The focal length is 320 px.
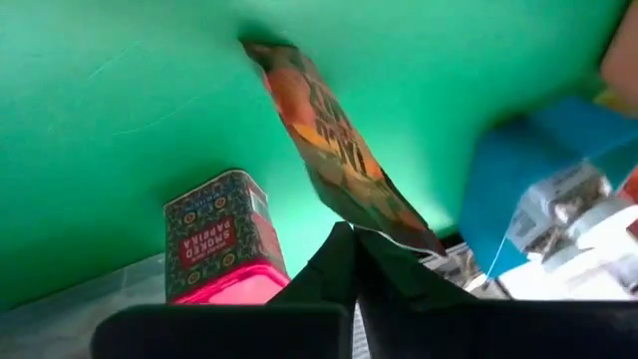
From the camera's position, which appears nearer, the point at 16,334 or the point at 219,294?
the point at 219,294

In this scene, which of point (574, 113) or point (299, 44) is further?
point (574, 113)

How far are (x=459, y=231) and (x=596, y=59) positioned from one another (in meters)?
0.225

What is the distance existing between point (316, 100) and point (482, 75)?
0.164 metres

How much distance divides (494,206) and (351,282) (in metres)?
0.266

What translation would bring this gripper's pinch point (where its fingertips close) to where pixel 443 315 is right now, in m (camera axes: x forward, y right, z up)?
(-0.065, 0.006, 0.000)

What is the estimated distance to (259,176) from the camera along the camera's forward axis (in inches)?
9.09

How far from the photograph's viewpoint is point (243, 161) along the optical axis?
216 mm

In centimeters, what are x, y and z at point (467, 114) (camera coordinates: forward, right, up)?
(26.1, 11.7, 5.5)

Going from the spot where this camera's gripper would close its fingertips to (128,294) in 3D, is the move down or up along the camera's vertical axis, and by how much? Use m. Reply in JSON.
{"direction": "down", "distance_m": 0.062}

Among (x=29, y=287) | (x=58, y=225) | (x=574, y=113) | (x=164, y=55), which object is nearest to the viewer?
(x=164, y=55)

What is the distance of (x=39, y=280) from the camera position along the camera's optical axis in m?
0.224

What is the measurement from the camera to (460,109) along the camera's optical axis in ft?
0.836

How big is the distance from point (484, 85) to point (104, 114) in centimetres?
25.3

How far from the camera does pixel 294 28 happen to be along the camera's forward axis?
0.167 metres

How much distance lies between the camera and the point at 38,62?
13.9 cm

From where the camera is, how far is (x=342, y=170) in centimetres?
11.1

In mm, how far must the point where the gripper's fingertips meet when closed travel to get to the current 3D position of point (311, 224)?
188

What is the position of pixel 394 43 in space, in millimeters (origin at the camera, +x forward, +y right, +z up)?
(194, 43, 84)

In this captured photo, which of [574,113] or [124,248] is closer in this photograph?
[124,248]

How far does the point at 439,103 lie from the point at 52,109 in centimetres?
23.6

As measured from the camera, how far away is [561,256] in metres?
0.275

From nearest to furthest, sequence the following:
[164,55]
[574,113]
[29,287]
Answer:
[164,55], [29,287], [574,113]

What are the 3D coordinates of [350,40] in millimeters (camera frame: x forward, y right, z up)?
(183, 16, 80)

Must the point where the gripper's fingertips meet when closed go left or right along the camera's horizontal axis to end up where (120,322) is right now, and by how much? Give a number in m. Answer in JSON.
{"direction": "left", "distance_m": 0.032}

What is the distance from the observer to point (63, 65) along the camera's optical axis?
0.468 feet

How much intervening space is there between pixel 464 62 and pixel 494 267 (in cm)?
25.7
